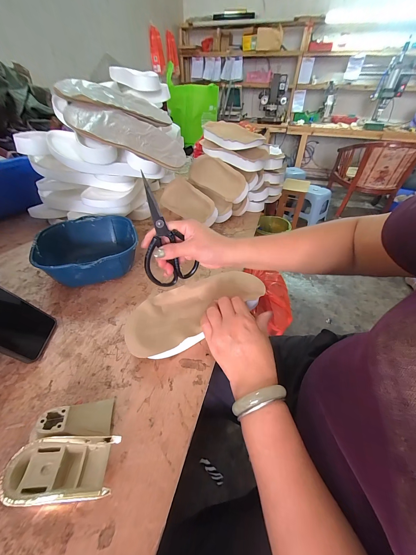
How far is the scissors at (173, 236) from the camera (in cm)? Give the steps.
Edge pixels: (141, 171), (195, 272)
Physical span parallel to the image plane ≈ 17.2 cm
Apparent span = √((195 - 141)² + (272 - 171)²) = 115 px
Focal length ≈ 220 px
Distance = focal length · physical span / apparent span = 220 · 17.2 / 115 = 32.9 cm
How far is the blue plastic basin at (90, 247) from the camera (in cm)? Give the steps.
Edge pixels: (29, 261), (137, 241)
Physical span parallel to the image plane ≈ 23.1 cm
Apparent span = √((137 - 29)² + (261 - 241)²) = 110 px
Distance = focal length · physical span / apparent span = 220 · 23.1 / 110 = 46.2 cm
